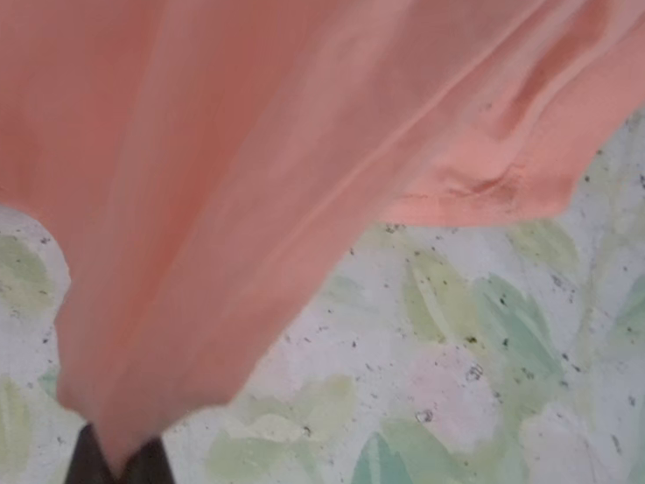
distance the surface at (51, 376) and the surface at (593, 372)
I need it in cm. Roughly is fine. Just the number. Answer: 22
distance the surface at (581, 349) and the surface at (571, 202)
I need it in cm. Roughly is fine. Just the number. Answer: 5
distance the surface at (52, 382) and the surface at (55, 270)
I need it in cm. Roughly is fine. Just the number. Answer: 4
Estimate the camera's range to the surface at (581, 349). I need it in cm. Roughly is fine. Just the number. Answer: 29
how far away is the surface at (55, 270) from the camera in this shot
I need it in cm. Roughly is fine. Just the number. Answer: 23
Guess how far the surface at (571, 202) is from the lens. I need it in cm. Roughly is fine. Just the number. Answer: 29
